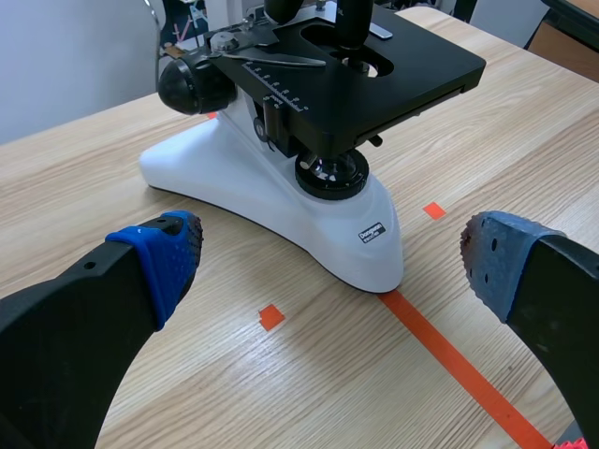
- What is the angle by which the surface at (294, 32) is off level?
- about 3°
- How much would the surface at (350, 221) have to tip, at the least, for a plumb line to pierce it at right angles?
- about 28°
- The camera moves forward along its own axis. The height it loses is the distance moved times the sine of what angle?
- about 51°
